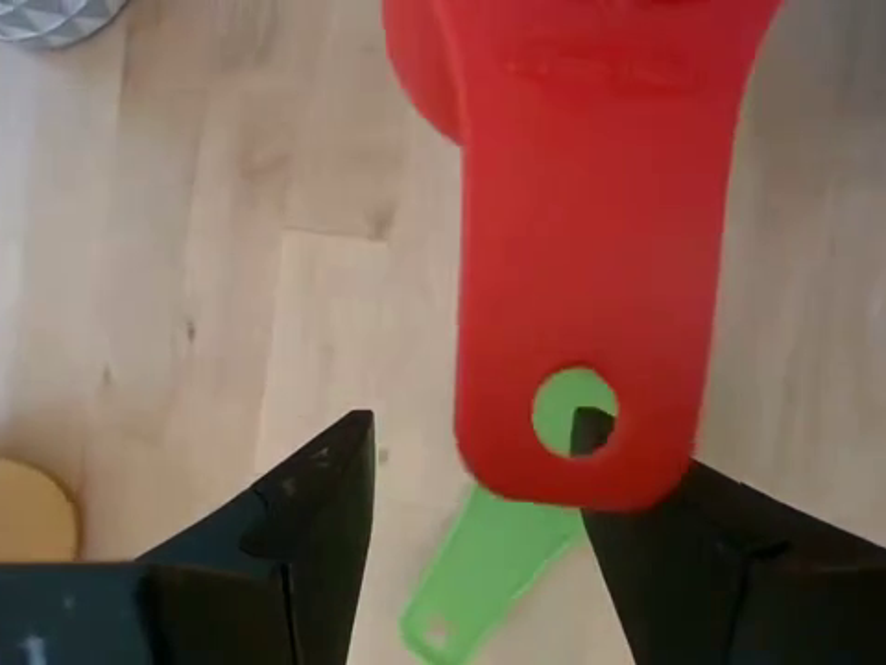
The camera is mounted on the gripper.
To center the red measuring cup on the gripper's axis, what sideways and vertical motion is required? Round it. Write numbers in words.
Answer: right by one centimetre, up by six centimetres
